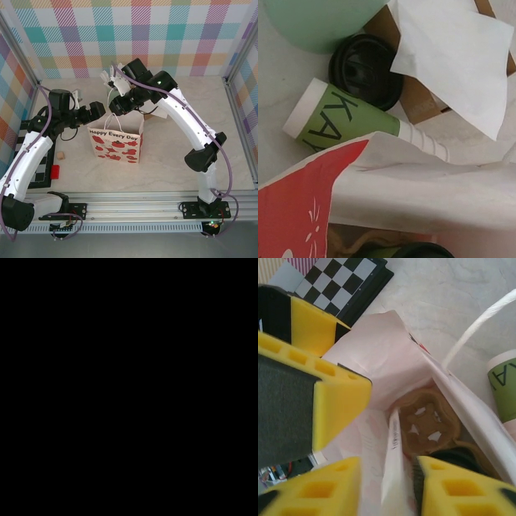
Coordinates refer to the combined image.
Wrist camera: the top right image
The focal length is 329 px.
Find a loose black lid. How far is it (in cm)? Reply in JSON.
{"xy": [365, 72], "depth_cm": 38.5}
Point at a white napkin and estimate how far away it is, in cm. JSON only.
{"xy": [451, 47], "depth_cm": 45.7}
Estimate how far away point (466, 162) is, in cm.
49.9
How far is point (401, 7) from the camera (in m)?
0.412
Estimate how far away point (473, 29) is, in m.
0.497
